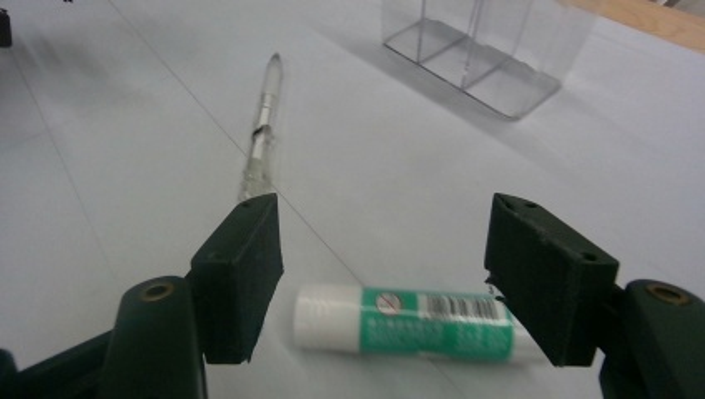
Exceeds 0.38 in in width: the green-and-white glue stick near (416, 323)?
Yes.
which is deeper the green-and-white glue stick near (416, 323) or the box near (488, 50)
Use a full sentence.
Ranking the green-and-white glue stick near (416, 323) and the box near (488, 50) by depth, the farther comes out as the box.
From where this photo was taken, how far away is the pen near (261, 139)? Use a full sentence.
From the viewpoint of this photo, the pen near (261, 139) is 8.8 in away.
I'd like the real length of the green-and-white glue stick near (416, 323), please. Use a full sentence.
The span of the green-and-white glue stick near (416, 323) along its longest direction is 3.3 in.
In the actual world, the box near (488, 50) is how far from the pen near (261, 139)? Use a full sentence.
The distance of the box near (488, 50) from the pen near (261, 139) is about 5.7 in.
